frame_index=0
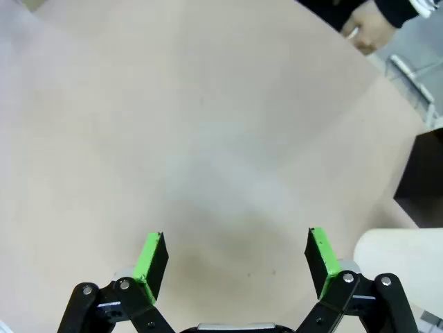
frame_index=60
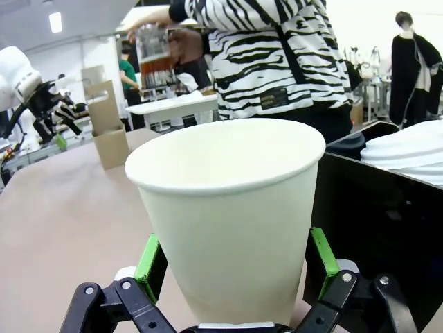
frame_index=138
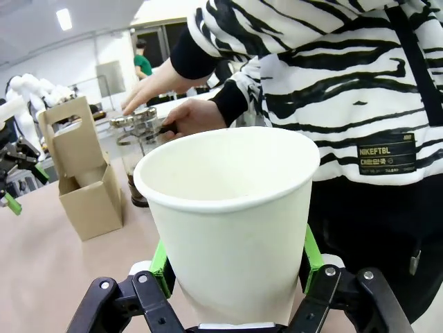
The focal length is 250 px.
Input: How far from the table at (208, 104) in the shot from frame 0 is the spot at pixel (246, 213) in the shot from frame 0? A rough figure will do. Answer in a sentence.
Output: Between the spot at pixel (246, 213) in the shot from frame 0 and the table at (208, 104) in the shot from frame 0, the distance is 12cm.
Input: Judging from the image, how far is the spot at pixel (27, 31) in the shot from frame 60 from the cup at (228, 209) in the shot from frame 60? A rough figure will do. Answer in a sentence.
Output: The estimated distance from the cup at (228, 209) in the shot from frame 60 to the spot at pixel (27, 31) in the shot from frame 60 is 523cm.
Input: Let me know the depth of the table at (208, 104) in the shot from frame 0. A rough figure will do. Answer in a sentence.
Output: Along the camera's viewing axis, the table at (208, 104) in the shot from frame 0 is 25cm out.
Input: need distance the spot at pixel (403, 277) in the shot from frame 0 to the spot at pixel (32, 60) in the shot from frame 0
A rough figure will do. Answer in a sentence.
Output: The Euclidean distance from the spot at pixel (403, 277) in the shot from frame 0 to the spot at pixel (32, 60) in the shot from frame 0 measures 48cm.
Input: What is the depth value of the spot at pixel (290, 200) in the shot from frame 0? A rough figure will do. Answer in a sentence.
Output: Relative to the camera, the spot at pixel (290, 200) in the shot from frame 0 sits at a depth of 25cm.
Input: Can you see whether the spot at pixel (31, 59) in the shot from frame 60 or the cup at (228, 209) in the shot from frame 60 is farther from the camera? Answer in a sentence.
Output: Looking at the spot at pixel (31, 59) in the shot from frame 60 and the cup at (228, 209) in the shot from frame 60, the one further back is the spot at pixel (31, 59) in the shot from frame 60.
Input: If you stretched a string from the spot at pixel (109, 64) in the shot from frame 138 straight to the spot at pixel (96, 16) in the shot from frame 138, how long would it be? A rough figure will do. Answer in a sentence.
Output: A straight line from the spot at pixel (109, 64) in the shot from frame 138 to the spot at pixel (96, 16) in the shot from frame 138 would be 180cm long.
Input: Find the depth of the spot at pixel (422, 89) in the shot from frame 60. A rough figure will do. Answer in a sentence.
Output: The spot at pixel (422, 89) in the shot from frame 60 is at a depth of 196cm.
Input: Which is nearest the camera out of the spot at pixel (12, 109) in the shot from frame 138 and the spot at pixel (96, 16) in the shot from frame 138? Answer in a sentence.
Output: Weighing the spot at pixel (12, 109) in the shot from frame 138 against the spot at pixel (96, 16) in the shot from frame 138 for camera distance, the nearer is the spot at pixel (12, 109) in the shot from frame 138.
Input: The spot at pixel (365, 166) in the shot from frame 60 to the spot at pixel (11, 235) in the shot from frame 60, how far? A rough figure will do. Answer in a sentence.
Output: The spot at pixel (365, 166) in the shot from frame 60 and the spot at pixel (11, 235) in the shot from frame 60 are 54cm apart.
